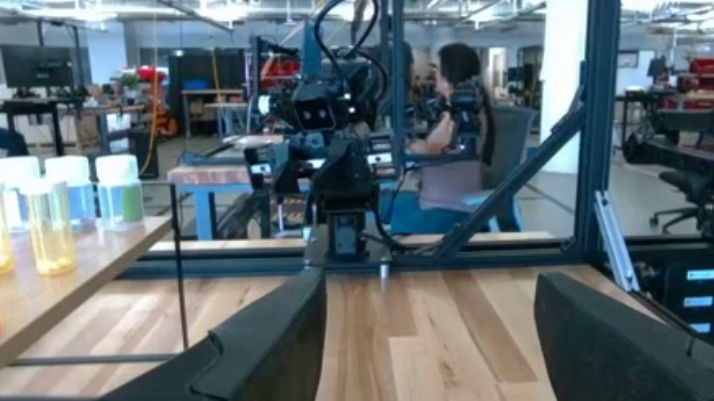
Prompt: The spot at (606,216) — depth, in m?
Response: 0.746 metres

Prompt: I need to know which is nearer the camera, the spot at (482,25) or the spot at (213,351).
Response: the spot at (213,351)

Prompt: does the camera sit more than 2.3 metres from the spot at (215,185)
Response: nope

Prompt: Along the optical axis, what's the offset from the spot at (603,2) to the spot at (680,53), in m?
Response: 3.805 metres

Prompt: For this image, determine the depth of the spot at (583,372). (Unit: m)
Response: 0.084 metres

